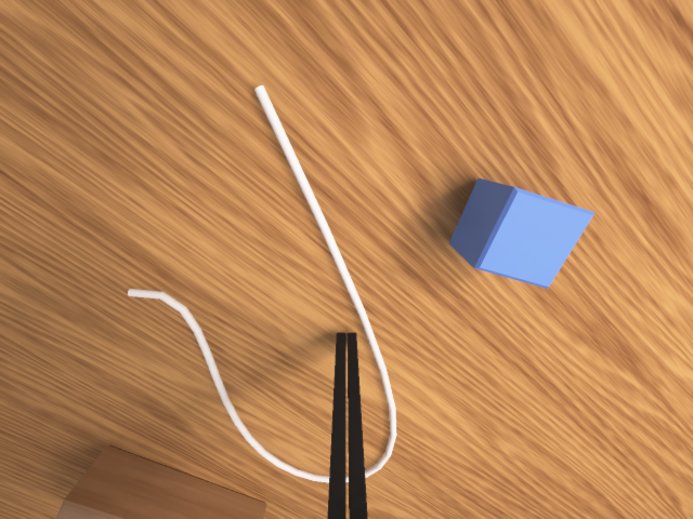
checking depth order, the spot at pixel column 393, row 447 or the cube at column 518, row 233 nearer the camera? cube at column 518, row 233
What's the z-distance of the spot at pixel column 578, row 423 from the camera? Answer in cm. 18.0
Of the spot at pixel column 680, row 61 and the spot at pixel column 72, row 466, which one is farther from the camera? spot at pixel column 72, row 466
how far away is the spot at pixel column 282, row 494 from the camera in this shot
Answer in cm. 20.9
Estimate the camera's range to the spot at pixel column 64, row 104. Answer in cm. 11.5
